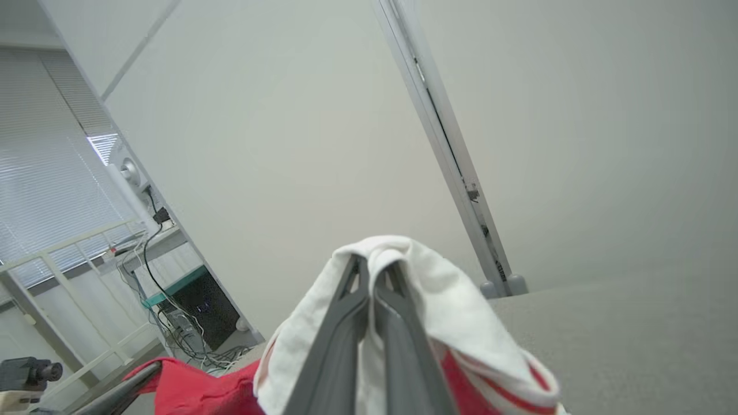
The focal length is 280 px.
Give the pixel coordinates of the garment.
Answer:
(455,306)

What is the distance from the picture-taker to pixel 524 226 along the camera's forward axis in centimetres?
51.4

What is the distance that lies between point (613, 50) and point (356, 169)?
456 millimetres

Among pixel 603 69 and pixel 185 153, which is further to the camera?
pixel 185 153

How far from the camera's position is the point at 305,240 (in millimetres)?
717

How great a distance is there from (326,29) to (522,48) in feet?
1.118

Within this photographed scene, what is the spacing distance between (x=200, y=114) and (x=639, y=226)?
0.941 m

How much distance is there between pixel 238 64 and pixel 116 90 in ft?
1.602

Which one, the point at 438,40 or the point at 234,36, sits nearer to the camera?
the point at 438,40

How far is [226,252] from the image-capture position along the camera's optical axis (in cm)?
84.9

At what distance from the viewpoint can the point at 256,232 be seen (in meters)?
0.773

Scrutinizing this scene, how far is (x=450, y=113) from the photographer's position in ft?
1.630

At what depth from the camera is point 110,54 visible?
2.462 feet

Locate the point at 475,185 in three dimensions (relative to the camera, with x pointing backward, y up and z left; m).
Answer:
(-0.525, 0.039, -0.203)

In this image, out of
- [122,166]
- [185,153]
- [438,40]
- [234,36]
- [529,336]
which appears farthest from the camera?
[122,166]

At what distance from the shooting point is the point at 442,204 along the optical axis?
55.8 centimetres

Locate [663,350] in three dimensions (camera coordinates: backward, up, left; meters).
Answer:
(-0.267, -0.145, -0.300)

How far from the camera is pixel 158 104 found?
0.750m
